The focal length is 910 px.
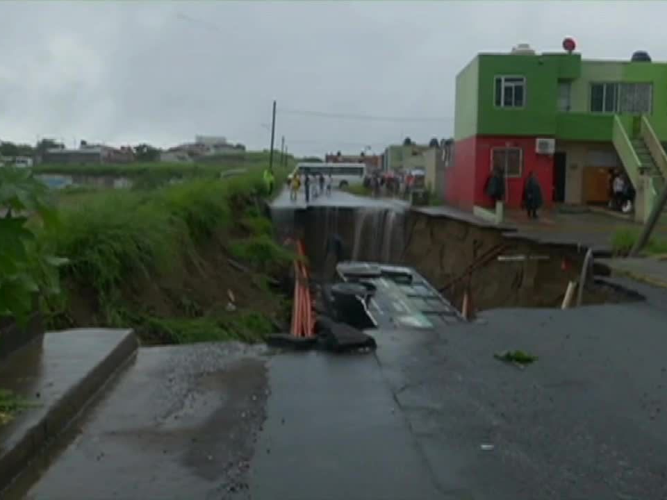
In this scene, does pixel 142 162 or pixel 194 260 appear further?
pixel 142 162

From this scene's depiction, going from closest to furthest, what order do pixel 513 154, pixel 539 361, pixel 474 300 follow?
1. pixel 539 361
2. pixel 474 300
3. pixel 513 154

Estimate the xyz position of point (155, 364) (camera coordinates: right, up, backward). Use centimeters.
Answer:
(-160, -104, -831)

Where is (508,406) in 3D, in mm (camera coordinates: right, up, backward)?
(1342, -1204, -6942)

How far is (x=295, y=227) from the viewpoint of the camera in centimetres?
3666

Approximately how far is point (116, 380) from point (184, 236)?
9.82 metres

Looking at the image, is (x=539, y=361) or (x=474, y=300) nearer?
(x=539, y=361)

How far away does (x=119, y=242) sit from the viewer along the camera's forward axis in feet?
40.6

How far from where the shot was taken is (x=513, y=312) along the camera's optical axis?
1220cm

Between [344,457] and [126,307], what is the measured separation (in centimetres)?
698

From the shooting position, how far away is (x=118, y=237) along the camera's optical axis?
40.9 feet

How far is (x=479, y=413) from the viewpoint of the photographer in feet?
22.1

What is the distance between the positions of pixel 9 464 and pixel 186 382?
254 centimetres

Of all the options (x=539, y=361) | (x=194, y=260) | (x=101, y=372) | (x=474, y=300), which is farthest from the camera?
(x=474, y=300)

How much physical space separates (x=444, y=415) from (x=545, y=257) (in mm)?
17089

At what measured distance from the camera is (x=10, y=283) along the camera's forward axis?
5309 mm

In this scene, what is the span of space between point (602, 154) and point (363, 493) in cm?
3995

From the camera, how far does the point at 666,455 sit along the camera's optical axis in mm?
5732

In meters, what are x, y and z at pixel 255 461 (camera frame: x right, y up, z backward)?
(-0.48, -1.29, -5.58)

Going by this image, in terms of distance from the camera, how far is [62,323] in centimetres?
1064

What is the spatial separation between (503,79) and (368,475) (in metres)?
37.1

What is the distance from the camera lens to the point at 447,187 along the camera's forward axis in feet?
163

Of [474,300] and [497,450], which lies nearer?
[497,450]
